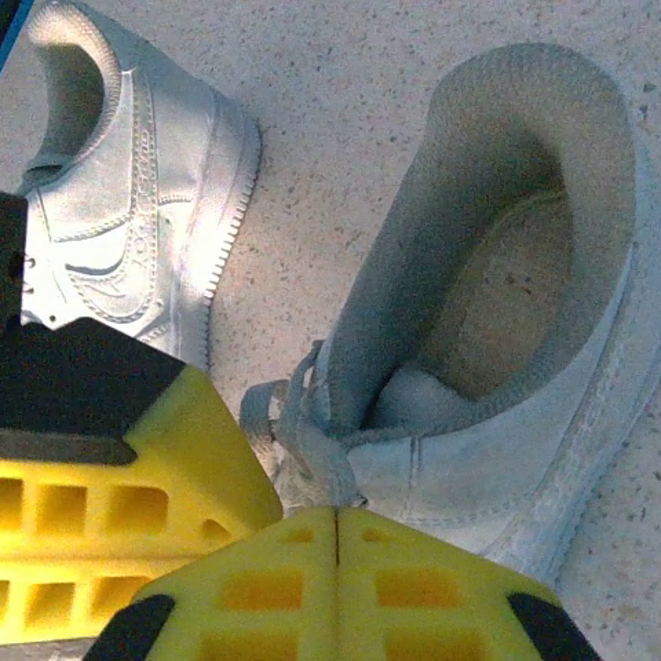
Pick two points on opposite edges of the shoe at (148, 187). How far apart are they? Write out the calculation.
Real span: about 10.9 cm
Edges: (34, 159), (244, 212)
Span in pixels = sqrt((244 - 34)^2 + (212 - 159)^2) = 217 px
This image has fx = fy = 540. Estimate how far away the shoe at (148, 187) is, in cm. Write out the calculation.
Depth = focal length * real span / span in pixels = 540 * 10.9 / 217 = 27.1 cm
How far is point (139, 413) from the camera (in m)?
0.098
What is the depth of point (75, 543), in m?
0.094
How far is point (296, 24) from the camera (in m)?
0.323
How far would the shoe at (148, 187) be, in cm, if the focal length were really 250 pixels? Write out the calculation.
Depth = focal length * real span / span in pixels = 250 * 10.9 / 217 = 12.6 cm
